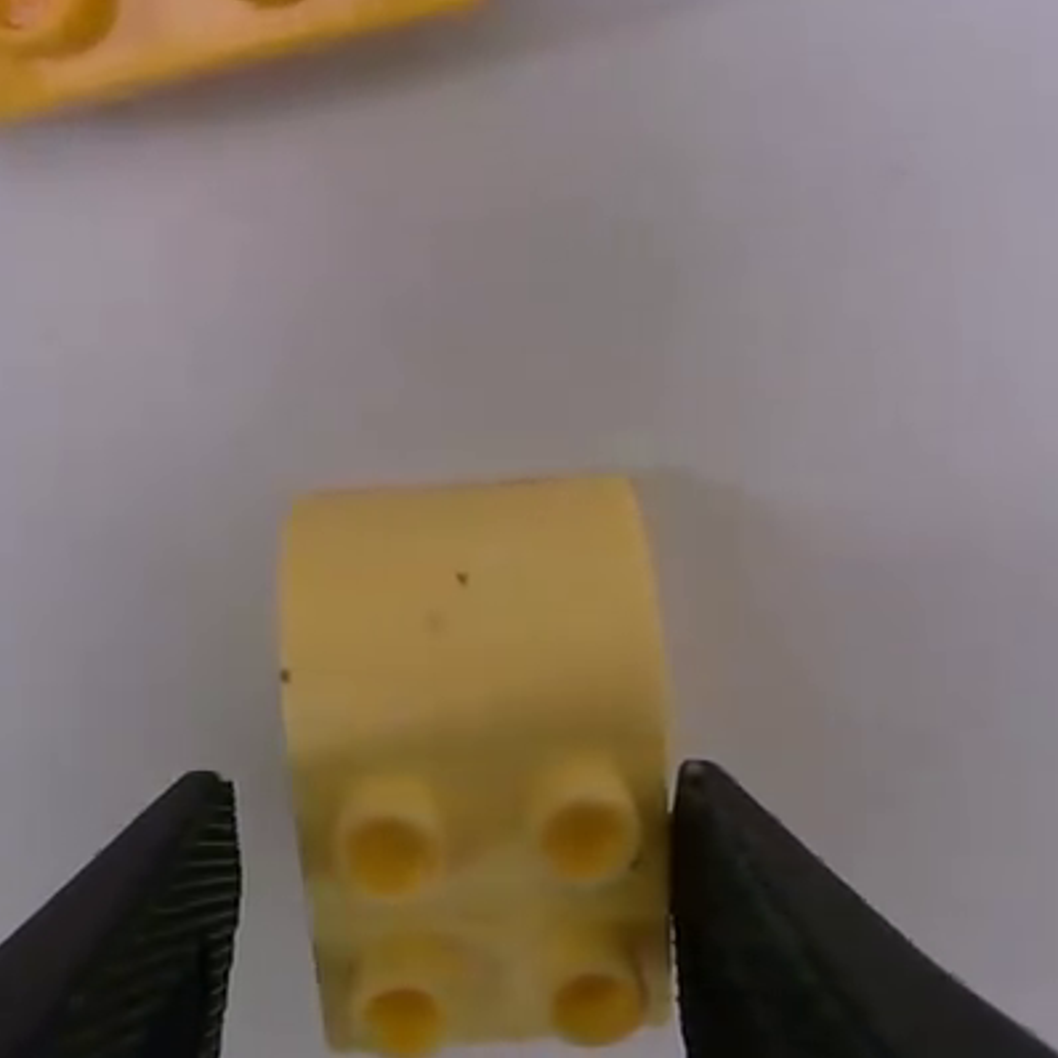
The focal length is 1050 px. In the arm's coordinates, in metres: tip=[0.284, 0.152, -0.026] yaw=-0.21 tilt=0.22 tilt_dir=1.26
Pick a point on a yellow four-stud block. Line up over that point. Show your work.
Yellow four-stud block: pixel (474, 684)
Going straight down, the gripper lands at: (452, 825)
Offset right in the image ≈ 0.003 m
Offset up in the image ≈ 0.017 m
Image right, in the arm's axes = (cos(yaw), sin(yaw)) = (cos(-0.21), sin(-0.21)) = (0.978, -0.208)
Image up, in the arm's axes = (-sin(yaw), cos(yaw)) = (0.208, 0.978)
Move = offset right × image right + offset up × image up = 0.003 × (0.978, -0.208) + 0.017 × (0.208, 0.978) = (0.006, 0.016) m
Goal = tip + move = (0.284, 0.152) + (0.006, 0.016) = (0.290, 0.168) m
Distance to move = √(0.006² + 0.016²) = 0.017 m
Lined up already (within 0.02 m)? 0.017 < 0.02, so yes
